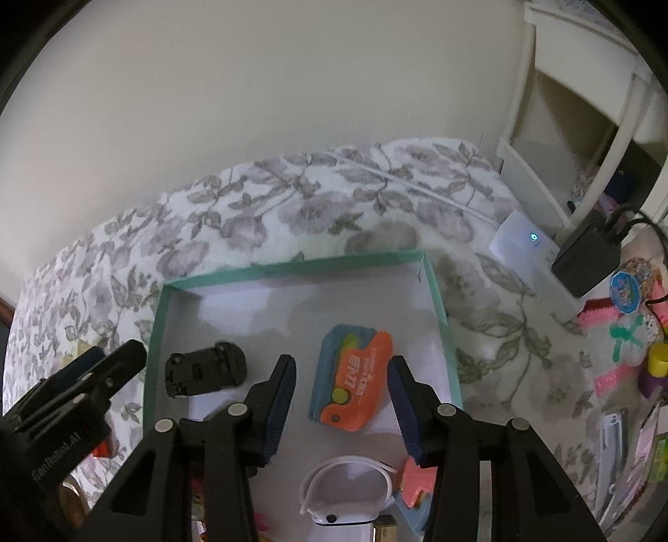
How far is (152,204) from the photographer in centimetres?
31.2

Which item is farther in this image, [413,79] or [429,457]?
[413,79]

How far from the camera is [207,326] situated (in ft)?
0.669

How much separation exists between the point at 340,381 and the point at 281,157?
0.977 feet

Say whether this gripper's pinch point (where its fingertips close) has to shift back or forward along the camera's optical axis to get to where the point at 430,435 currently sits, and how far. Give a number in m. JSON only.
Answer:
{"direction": "back", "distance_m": 0.062}

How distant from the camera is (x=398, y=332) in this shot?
0.188 meters

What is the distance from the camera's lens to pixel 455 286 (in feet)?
0.671

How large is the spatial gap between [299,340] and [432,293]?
105 mm

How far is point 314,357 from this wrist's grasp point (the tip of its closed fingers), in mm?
60

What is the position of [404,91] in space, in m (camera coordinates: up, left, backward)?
(0.277, -0.090, -0.262)

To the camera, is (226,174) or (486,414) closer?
(486,414)

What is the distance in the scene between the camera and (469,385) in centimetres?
16.6

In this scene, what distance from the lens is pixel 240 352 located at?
0.172 meters

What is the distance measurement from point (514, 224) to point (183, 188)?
1.407 feet

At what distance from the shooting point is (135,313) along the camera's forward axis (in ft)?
0.725

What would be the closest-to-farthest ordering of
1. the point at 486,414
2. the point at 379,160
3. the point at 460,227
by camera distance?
the point at 486,414 < the point at 460,227 < the point at 379,160

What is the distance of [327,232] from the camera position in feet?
0.790

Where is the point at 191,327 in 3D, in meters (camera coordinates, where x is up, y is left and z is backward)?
(-0.031, 0.134, -0.205)

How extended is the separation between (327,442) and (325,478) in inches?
1.08

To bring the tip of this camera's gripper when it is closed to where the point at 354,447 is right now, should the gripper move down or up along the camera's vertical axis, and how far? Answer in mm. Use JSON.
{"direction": "down", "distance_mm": 69}

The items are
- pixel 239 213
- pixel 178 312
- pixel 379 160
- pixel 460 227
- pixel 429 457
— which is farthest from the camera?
pixel 379 160

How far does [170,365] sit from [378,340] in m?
0.158

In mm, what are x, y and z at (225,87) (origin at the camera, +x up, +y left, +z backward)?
(266, 146, -227)

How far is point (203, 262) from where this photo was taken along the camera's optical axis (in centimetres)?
23.9

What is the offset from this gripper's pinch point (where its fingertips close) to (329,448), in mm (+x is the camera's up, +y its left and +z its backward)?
(-70, 8, -24)

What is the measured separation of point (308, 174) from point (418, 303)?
206 mm
